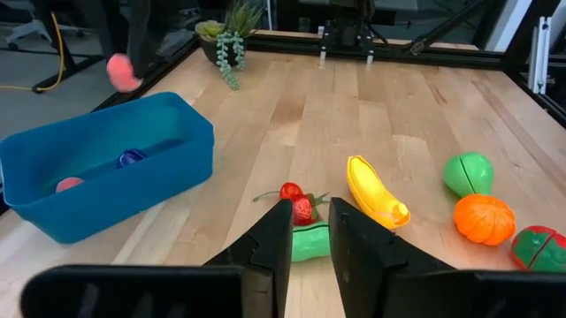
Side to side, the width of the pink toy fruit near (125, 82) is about 2.3 cm.
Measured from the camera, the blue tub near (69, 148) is 33.4 cm away.
